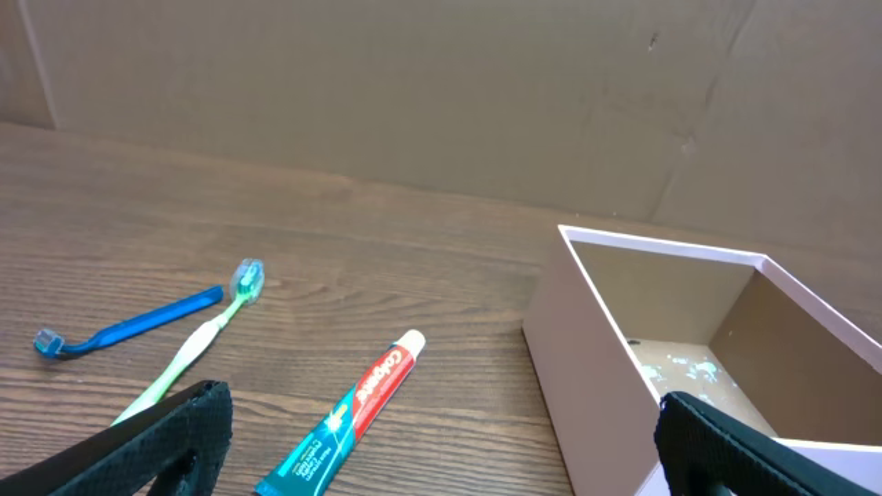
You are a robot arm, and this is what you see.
**What horizontal-and-vertical displacement aligns the gripper with the toothpaste tube? Give it in millimeters. Roughly is fine. Format: JSON Use signs: + is right and down.**
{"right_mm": -73, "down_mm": 140}

**Teleop check — nudging the hand 120mm forward, would it still be short of the box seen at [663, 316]? Format: JSON**
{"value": true}

**Find the left/right offset of the box relative to the tips of the gripper. Give it in millimeters. Roughly is fine. Format: JSON Use signs: + is right.**
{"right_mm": 194}

**Tell me which way, left or right, the TCP should go for the green toothbrush. Format: JSON**
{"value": "left"}

**Along the tool's pointing axis, how far past the tip is the green toothbrush? Give it in millimeters. Roughly is fine. Format: JSON**
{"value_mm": 229}

**Along the gripper's pointing direction, how far is the fingertip plane from the toothpaste tube? Give it in millimeters. Roughly is fine. Format: JSON**
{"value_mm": 90}

